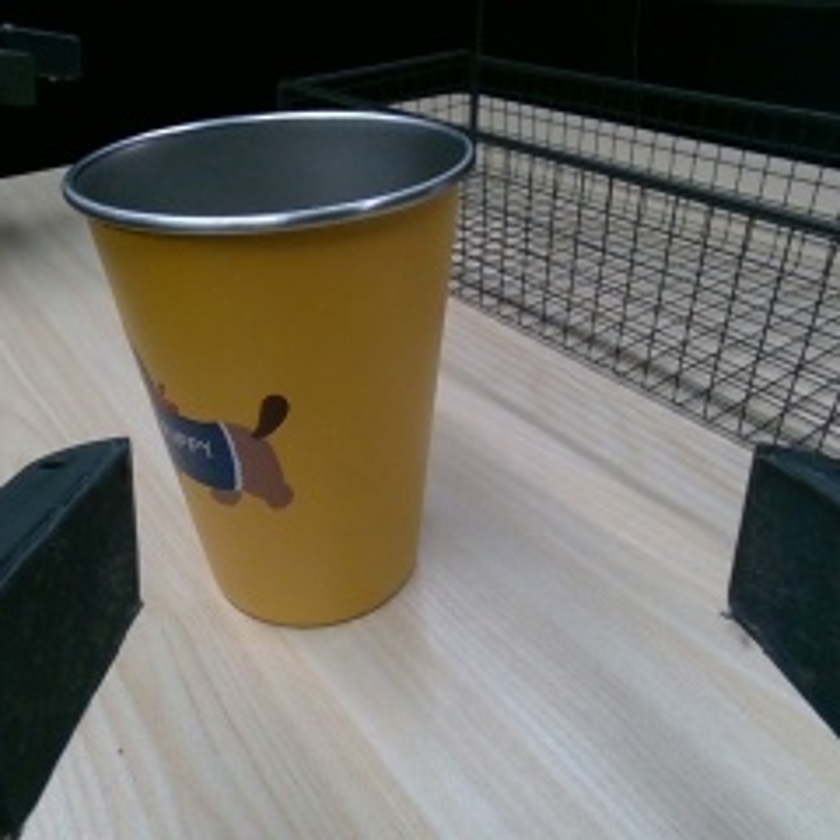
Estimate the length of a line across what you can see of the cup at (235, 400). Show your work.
Real size ≈ 11.8 cm
Edges: (211, 569), (277, 115)
Apparent size = √((277 - 211)² + (569 - 115)²) = 459 px
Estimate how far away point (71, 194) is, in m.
0.14
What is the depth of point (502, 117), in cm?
67.1
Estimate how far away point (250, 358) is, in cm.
14.5
